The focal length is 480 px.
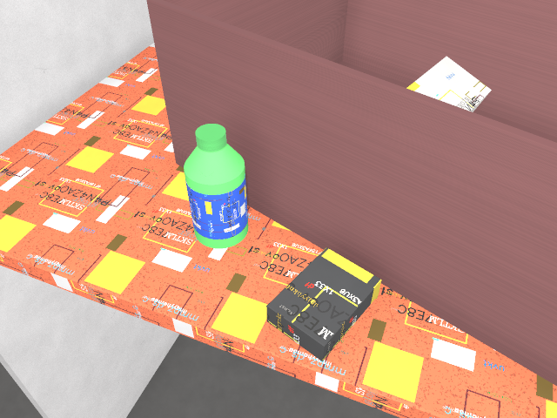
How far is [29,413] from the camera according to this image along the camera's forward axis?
1.253m

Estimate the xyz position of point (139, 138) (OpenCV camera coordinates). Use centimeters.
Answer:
(-20.2, -10.3, 70.5)

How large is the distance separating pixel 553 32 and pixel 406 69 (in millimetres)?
223

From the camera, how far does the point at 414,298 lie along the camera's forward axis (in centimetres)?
49.1

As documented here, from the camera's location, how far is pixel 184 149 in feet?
2.054

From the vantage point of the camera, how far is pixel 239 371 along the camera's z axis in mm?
1338

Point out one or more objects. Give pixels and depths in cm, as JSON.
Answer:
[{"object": "bottle", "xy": [217, 189], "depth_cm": 48.8}, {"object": "box", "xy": [323, 302], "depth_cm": 46.1}]

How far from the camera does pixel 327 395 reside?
1288 millimetres

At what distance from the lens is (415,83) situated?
63.8 cm

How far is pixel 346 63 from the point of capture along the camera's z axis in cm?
87.0

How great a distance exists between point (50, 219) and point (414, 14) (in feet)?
1.957

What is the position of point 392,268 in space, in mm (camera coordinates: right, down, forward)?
(115, 60, 488)

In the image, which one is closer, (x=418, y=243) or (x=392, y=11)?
(x=418, y=243)

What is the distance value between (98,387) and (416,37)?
0.965 metres

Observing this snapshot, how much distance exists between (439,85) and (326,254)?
30.7 centimetres

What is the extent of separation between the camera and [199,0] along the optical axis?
558mm
